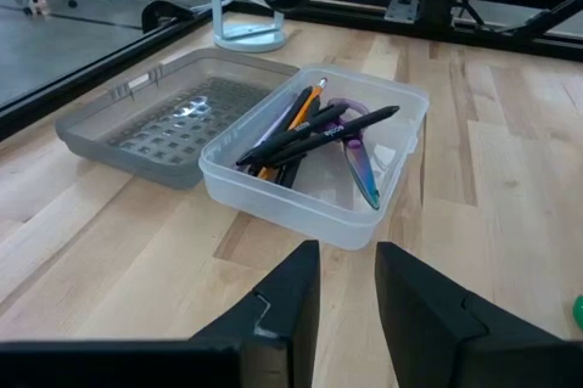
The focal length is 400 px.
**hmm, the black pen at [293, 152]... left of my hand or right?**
Left.

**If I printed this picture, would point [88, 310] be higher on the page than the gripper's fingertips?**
No.

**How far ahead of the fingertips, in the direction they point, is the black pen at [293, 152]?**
0.198 m.

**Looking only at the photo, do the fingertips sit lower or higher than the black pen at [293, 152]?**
Lower.

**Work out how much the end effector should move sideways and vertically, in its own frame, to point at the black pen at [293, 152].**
0.025 m to the left / 0.022 m down.

